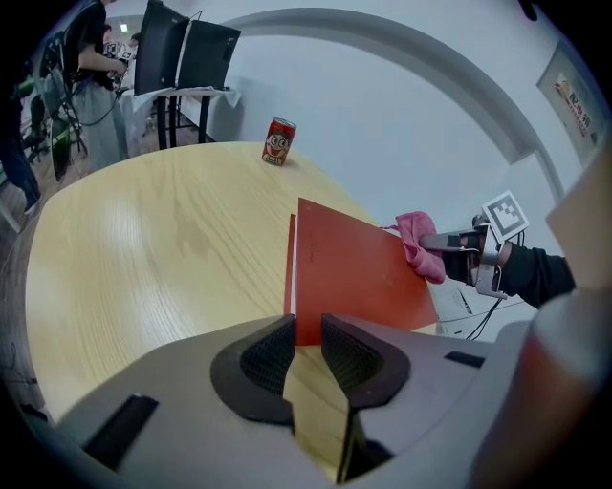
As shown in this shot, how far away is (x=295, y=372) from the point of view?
9.9 cm

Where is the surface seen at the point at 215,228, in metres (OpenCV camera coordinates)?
(-0.103, -0.016, 0.147)

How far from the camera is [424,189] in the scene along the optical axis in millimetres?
632

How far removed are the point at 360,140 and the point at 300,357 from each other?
969 millimetres

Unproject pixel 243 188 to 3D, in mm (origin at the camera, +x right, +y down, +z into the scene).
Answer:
(-96, -84, 202)

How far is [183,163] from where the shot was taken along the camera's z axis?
0.581 feet

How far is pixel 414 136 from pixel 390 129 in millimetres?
131

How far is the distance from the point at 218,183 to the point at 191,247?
113 mm

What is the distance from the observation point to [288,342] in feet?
0.317

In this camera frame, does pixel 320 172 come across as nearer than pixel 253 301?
No

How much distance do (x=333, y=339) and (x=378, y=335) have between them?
0.037 m

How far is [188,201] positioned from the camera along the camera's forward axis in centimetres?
14.9

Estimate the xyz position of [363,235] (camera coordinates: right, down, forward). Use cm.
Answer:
(8.0, -1.1, 19.3)

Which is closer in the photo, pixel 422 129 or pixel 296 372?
pixel 296 372

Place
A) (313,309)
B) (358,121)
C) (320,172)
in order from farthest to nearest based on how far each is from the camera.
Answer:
(358,121) > (320,172) > (313,309)

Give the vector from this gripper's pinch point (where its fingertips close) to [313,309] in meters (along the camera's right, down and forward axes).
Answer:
(-0.002, 0.005, 0.008)

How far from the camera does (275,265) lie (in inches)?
6.07

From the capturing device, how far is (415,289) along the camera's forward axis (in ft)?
0.592

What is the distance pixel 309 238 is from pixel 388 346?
0.387ft

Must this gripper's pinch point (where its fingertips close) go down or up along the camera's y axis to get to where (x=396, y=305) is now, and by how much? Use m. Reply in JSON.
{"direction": "down", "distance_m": 0.021}

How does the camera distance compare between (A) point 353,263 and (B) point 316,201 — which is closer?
(A) point 353,263

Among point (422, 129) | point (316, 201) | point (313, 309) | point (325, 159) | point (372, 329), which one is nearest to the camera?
point (372, 329)

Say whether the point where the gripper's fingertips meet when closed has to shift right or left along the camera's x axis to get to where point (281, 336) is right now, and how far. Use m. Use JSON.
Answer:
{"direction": "left", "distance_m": 0.025}

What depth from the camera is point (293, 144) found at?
942mm

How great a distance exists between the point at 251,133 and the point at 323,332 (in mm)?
1542

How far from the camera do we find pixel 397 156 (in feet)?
2.087

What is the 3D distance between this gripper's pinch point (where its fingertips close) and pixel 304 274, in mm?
35
